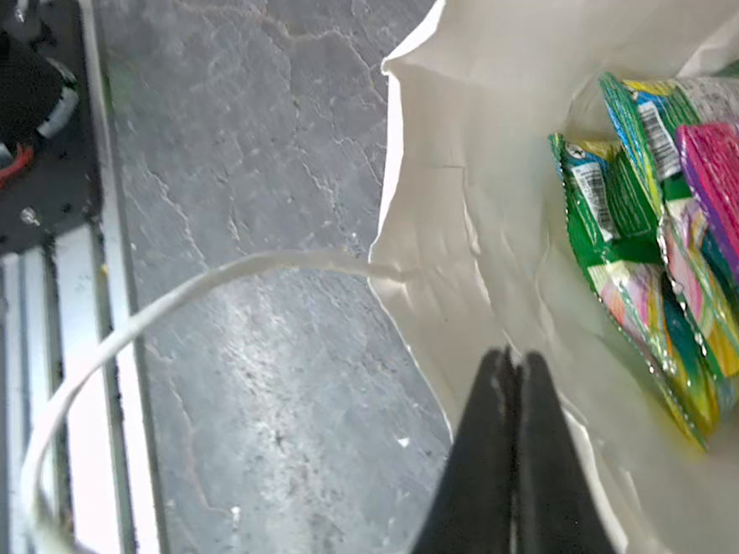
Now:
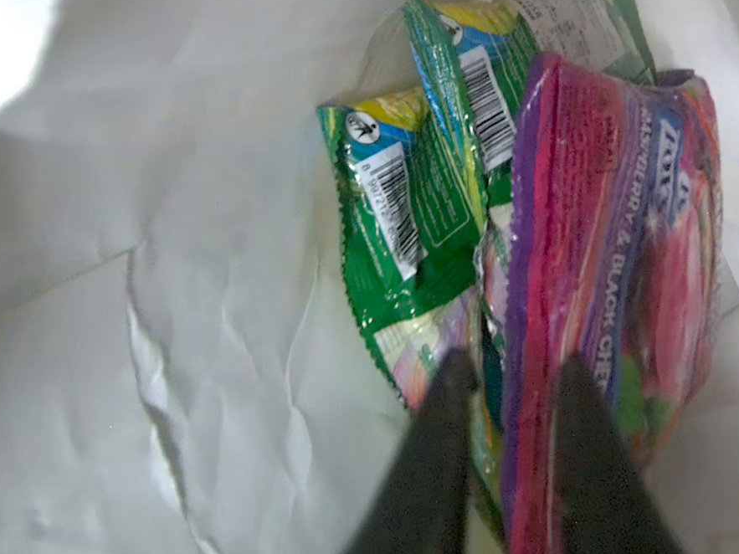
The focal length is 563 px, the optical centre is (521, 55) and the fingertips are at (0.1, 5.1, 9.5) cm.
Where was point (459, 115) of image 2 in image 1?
[640, 144]
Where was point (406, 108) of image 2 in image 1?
[601, 147]
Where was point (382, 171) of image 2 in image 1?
[588, 174]
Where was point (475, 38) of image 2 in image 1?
[646, 97]
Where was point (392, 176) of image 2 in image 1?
[594, 179]
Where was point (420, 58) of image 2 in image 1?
[611, 107]
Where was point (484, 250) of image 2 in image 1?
[664, 230]
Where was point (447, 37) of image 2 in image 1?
[628, 95]
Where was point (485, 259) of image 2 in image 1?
[666, 235]
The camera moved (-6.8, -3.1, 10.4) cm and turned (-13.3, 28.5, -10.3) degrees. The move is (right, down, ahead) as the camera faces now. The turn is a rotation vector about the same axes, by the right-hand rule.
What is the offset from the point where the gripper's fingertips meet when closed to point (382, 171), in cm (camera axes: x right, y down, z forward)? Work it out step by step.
In image 1: (588, 174)
Lens distortion: small, but non-square pixels can throw off triangulation
Depth by eye ≈ 15.9 cm
Right of the camera ≈ -3.9 cm
Down from the camera ≈ 3.0 cm
Offset = (right, down, depth) - fingertips = (-3.9, 3.0, 15.9) - (0.1, 5.1, 9.5) = (-4.0, -2.1, 6.4) cm
Between the fingers? no
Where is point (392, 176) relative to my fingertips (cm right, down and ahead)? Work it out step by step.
In image 1: (594, 179)
Lens distortion: small, but non-square pixels can throw off triangulation
Depth by eye ≈ 15.9 cm
Right of the camera ≈ -3.6 cm
Down from the camera ≈ 3.2 cm
Offset = (right, down, depth) - fingertips = (-3.6, 3.2, 15.9) - (0.1, 5.1, 9.5) = (-3.7, -1.9, 6.4) cm
Between the fingers? no
